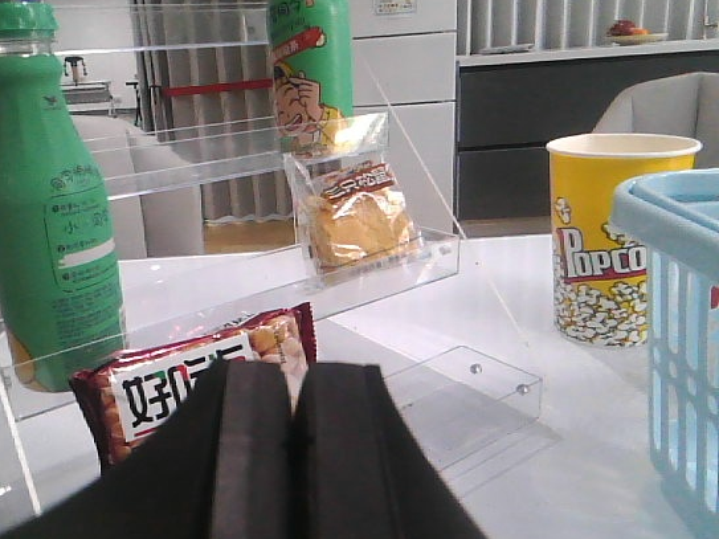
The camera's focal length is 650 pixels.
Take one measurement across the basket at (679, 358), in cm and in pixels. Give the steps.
True span ≈ 19.2 cm
Edges: (664, 172), (664, 490)
Span in the image = 490 - 172 = 318 px
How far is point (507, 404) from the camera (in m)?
0.510
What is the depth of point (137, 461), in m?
0.082
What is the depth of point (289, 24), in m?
0.494
